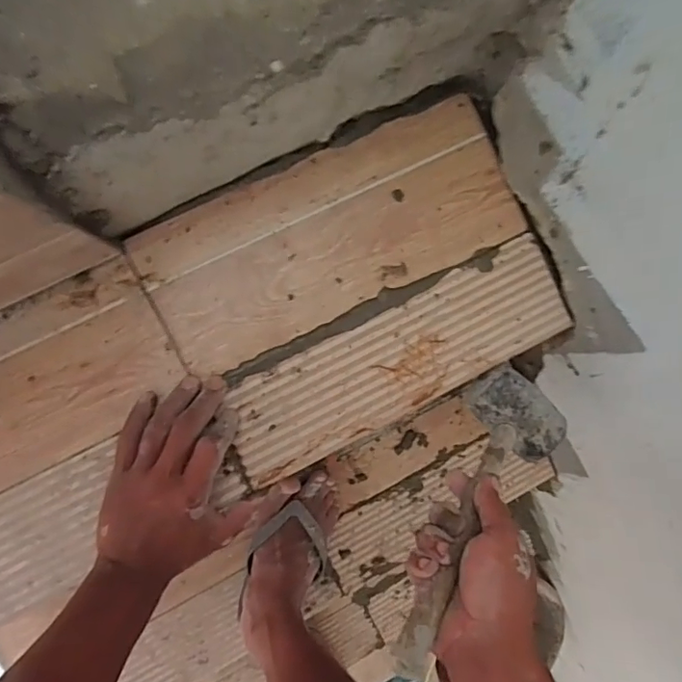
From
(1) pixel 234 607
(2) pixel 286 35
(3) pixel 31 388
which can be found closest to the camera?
(2) pixel 286 35

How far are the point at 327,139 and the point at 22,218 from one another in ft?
0.884

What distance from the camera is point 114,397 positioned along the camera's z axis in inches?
18.36

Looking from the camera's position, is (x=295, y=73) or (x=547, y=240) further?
(x=547, y=240)

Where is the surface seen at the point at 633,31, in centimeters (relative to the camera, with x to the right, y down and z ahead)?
(16.7, -17.7, 30.5)

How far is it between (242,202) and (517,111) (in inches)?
9.62

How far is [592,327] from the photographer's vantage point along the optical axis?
0.491m

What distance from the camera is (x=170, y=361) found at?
18.56 inches

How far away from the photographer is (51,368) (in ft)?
1.518

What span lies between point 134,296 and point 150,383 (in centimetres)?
7.7

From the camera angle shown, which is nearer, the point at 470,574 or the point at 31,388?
the point at 470,574

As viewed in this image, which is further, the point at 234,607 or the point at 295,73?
the point at 234,607

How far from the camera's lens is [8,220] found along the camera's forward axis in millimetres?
285

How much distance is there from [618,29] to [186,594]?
0.738 meters

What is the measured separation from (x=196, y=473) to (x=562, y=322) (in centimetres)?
36.6

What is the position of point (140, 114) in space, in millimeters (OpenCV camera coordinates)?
(-112, -126, 304)

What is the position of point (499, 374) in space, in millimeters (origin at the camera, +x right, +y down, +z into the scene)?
(148, 31, 495)

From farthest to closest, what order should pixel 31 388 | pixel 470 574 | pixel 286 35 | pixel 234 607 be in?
pixel 234 607, pixel 31 388, pixel 470 574, pixel 286 35

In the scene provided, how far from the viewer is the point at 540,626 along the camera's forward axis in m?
1.105

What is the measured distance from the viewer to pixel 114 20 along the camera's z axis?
27.8 cm

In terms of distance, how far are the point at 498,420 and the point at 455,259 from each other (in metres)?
0.155

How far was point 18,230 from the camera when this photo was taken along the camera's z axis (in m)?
0.304

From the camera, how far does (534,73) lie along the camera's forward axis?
0.398 metres
